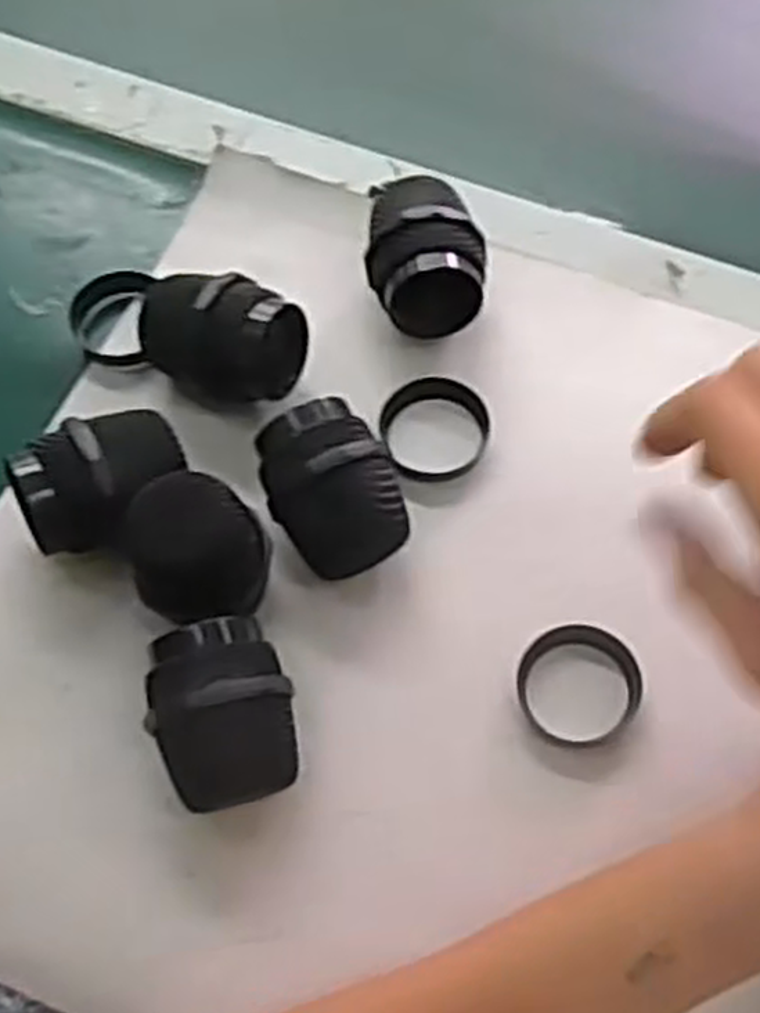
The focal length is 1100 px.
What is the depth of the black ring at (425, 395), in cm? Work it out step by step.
Opposite edges: (378, 429), (491, 429)
Actual size ≈ 4.5 cm
Apparent size = 491 − 378 = 113 px
Depth = focal length × actual size / apparent size = 1100 × 4.5 / 113 = 43.8 cm
